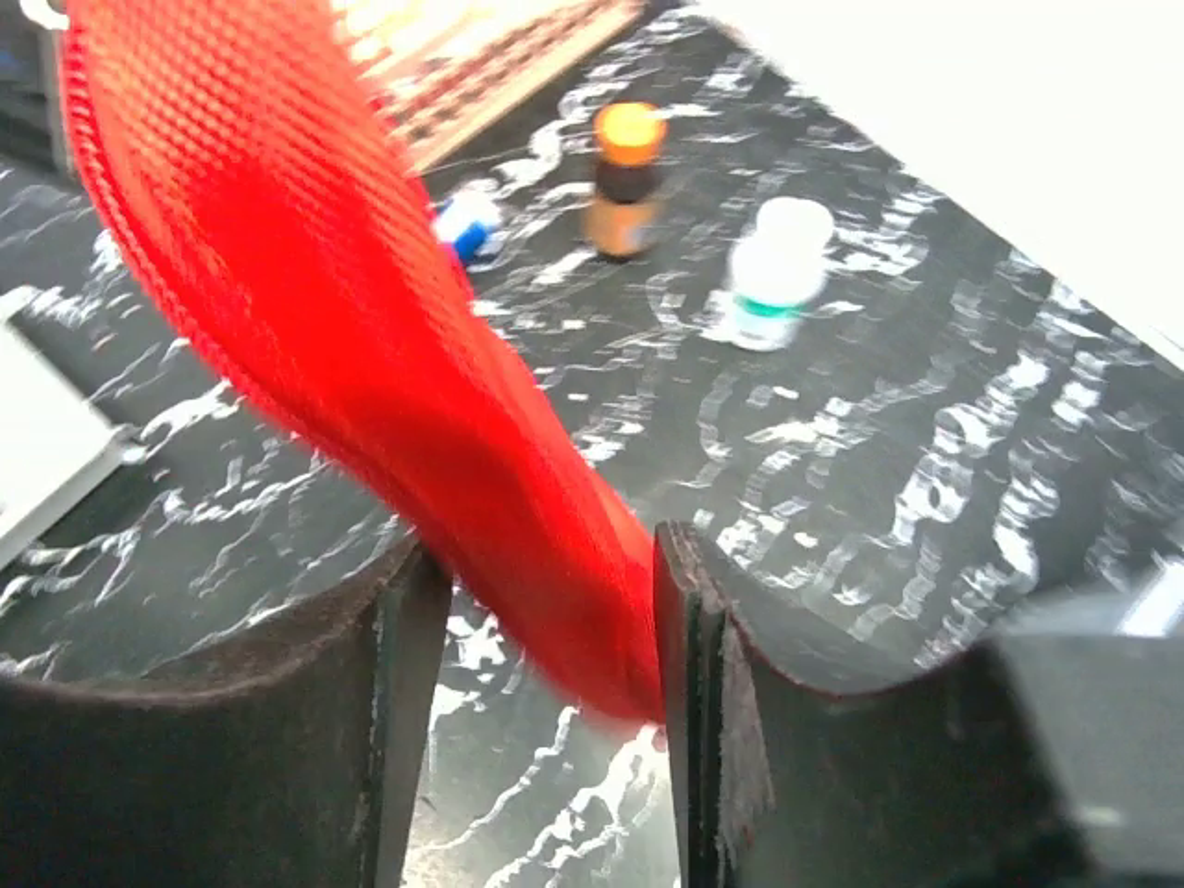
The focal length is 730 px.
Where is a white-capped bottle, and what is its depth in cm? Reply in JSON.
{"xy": [774, 263], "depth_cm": 37.8}
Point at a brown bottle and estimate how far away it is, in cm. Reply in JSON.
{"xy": [631, 130], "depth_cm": 38.0}
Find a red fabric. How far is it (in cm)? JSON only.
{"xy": [261, 204], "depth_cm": 6.7}
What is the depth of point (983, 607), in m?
0.40
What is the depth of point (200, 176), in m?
0.07
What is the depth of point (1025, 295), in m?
0.47
